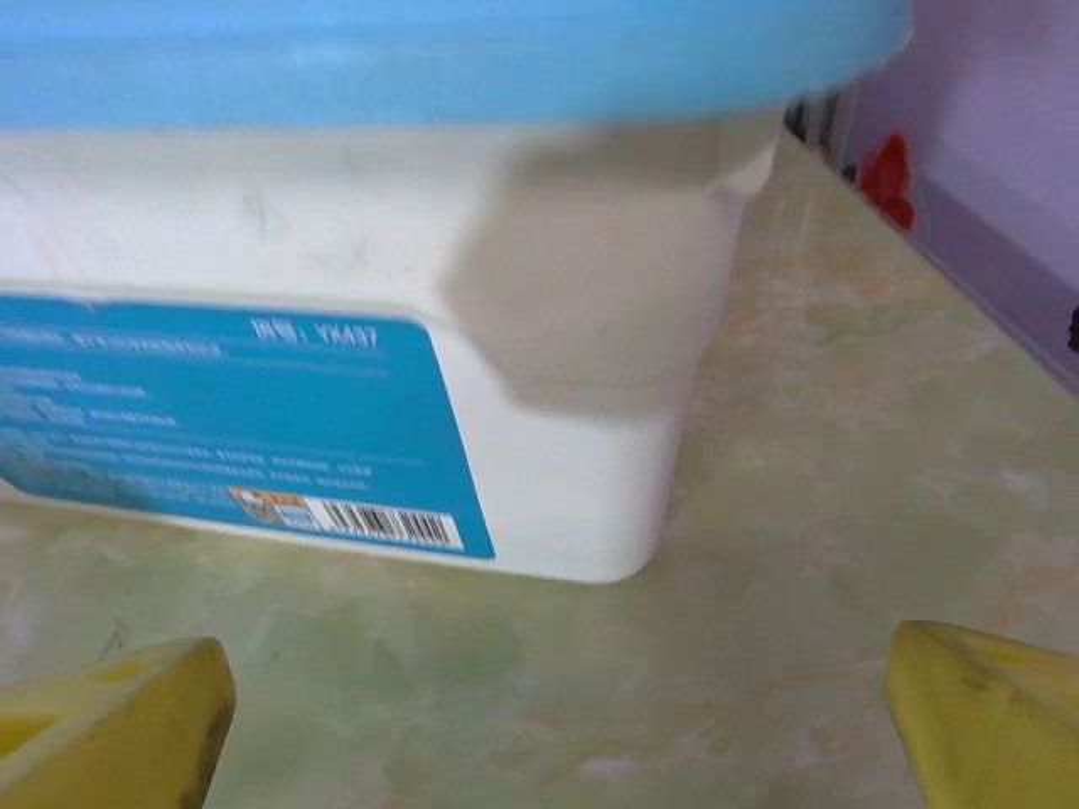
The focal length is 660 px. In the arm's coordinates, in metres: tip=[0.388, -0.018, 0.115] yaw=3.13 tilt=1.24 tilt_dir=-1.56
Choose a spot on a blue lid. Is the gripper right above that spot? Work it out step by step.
Blue lid: at (557, 59)
Going straight down, the gripper lands: below the picture
Offset right in the picture ≈ 0.007 m
Offset up in the picture ≈ 0.037 m
Picture right, in the arm's axes = (cos(yaw), sin(yaw)) = (cos(3.13), sin(3.13)) = (-1.000, 0.012)
Picture up, in the arm's axes = (-sin(yaw), cos(yaw)) = (-0.012, -1.000)
Move = offset right × picture right + offset up × picture up = 0.007 × (-1.000, 0.012) + 0.037 × (-0.012, -1.000) = (-0.007, -0.037) m
Target = tip + move = (0.388, -0.018) + (-0.007, -0.037) = (0.381, -0.055) m
Length of the move = √((-0.007)² + (-0.037)²) = 0.038 m
Lined up (within 0.02 m)? 0.038 ≥ 0.02, so no
